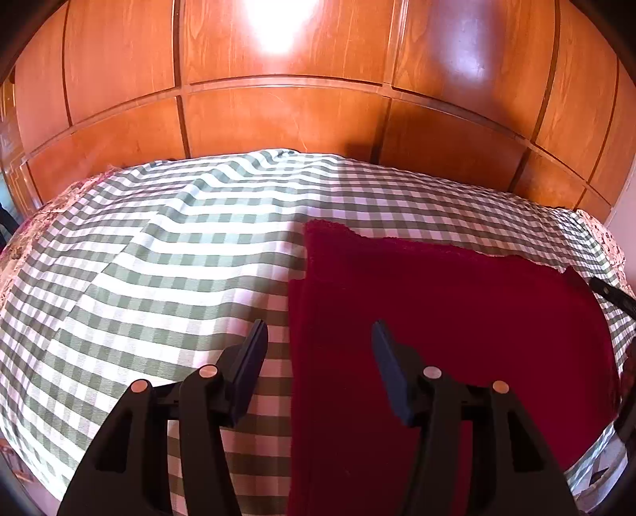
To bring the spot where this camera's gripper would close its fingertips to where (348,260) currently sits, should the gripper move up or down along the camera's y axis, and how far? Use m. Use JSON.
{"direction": "up", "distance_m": 0.043}

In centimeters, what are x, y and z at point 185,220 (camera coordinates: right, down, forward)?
(-15.3, -5.8, 25.5)

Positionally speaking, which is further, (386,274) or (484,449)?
(386,274)

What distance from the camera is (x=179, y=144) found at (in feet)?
1.35

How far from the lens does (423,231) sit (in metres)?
0.27

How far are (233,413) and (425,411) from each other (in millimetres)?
60

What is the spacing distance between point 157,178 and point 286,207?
0.849 ft

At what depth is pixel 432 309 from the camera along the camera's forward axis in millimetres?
186

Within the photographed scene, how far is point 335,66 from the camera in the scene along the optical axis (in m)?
0.32

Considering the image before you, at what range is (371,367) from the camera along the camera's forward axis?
149 mm

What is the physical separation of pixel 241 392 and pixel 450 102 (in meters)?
0.54

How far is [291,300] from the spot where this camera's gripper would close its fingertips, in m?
0.07

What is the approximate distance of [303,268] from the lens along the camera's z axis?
224 millimetres

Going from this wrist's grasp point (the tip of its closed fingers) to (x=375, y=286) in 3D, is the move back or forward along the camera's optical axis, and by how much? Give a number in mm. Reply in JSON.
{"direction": "forward", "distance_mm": 61}

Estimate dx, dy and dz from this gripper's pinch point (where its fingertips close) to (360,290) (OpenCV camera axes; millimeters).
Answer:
(33, -19, 57)

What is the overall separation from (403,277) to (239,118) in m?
0.41

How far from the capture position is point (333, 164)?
38.5cm

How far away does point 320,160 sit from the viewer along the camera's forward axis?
39.3 centimetres

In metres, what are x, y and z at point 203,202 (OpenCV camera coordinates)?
(-0.141, -0.084, 0.275)

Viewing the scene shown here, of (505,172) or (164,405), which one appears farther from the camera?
(505,172)

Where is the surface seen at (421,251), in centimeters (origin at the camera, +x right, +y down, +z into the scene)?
(9.6, -1.7, 21.5)

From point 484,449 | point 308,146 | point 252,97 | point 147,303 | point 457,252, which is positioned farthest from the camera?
point 308,146

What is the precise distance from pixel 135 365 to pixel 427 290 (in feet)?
0.82

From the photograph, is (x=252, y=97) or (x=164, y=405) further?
(x=252, y=97)

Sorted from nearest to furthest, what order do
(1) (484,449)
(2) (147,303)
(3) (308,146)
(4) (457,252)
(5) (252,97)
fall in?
1. (1) (484,449)
2. (2) (147,303)
3. (4) (457,252)
4. (5) (252,97)
5. (3) (308,146)

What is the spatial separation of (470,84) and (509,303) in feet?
1.38

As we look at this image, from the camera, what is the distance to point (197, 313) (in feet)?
0.62
